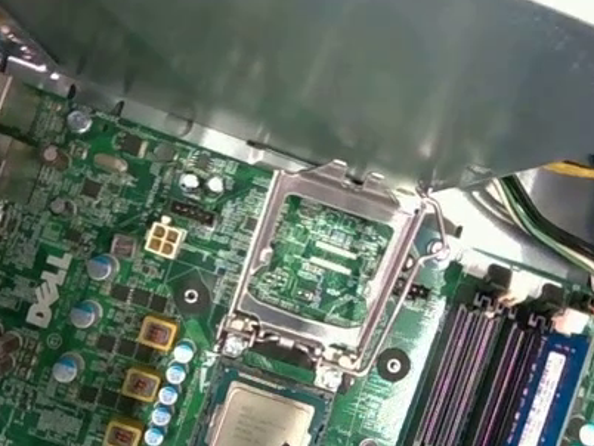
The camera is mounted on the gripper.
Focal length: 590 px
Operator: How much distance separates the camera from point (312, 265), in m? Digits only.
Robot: 0.206
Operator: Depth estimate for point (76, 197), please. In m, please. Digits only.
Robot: 0.197
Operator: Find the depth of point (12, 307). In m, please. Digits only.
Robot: 0.193
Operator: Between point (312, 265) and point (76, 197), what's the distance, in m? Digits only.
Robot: 0.085
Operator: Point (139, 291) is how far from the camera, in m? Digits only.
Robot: 0.198
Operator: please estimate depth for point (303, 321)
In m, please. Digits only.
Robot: 0.196
